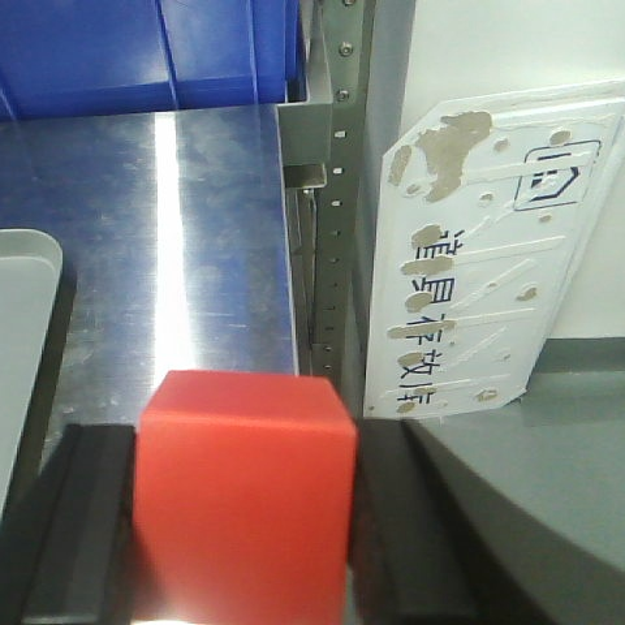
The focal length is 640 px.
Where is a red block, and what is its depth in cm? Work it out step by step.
Position in the image: (246, 455)
Endpoints: (134, 494), (350, 504)
Size in the image = √((350 − 134)² + (504 − 494)²) = 216 px
Real size ≈ 3.1 cm
Distance from the camera = focal length × real size / size in the image = 640 × 3.1 / 216 = 9.2 cm
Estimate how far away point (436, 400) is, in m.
1.158
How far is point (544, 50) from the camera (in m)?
0.709
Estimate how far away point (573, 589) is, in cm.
6.5
